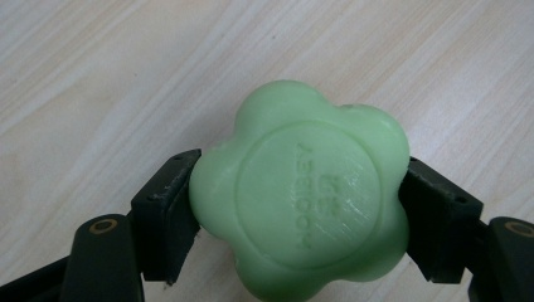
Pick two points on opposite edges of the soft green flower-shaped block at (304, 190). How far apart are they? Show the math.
True size ≈ 5.8 cm
Endpoints: (190, 190), (397, 190)
Size in the image = 397 - 190 = 207 px
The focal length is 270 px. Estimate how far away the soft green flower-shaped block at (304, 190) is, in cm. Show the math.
Distance from the camera = focal length * true size / size in the image = 270 * 5.8 / 207 = 7.6 cm
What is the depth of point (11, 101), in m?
0.132
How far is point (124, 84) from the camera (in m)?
0.134
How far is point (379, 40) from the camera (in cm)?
13.7
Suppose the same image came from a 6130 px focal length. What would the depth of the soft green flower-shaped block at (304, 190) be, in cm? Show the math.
Distance from the camera = focal length * true size / size in the image = 6130 * 5.8 / 207 = 171.8 cm
